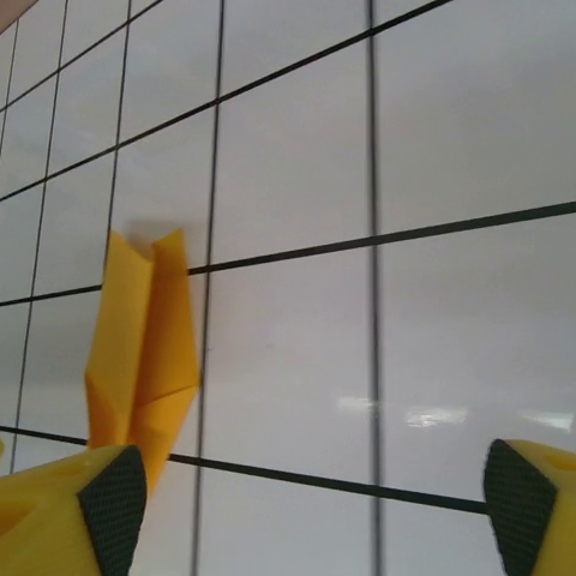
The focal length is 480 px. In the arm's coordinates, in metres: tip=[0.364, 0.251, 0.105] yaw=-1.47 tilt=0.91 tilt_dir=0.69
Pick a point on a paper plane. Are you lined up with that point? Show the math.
Paper plane: at (143, 360)
Where the gripper would land if lowered straight down: (468, 442)
Error right in the image ≈ -0.178 m
Error up in the image ≈ 0.042 m
Image right, in the arm's axes = (cos(yaw), sin(yaw)) = (cos(-1.47), sin(-1.47)) = (0.101, -0.995)
Image up, in the arm's axes = (-sin(yaw), cos(yaw)) = (0.995, 0.101)
Move = error right × image right + error up × image up = -0.178 × (0.101, -0.995) + 0.042 × (0.995, 0.101) = (0.024, 0.181) m
Target = tip + move = (0.364, 0.251) + (0.024, 0.181) = (0.388, 0.432) m
Length of the move = √(0.024² + 0.181²) = 0.183 m
Lined up (within 0.02 m)? 0.183 ≥ 0.02, so no
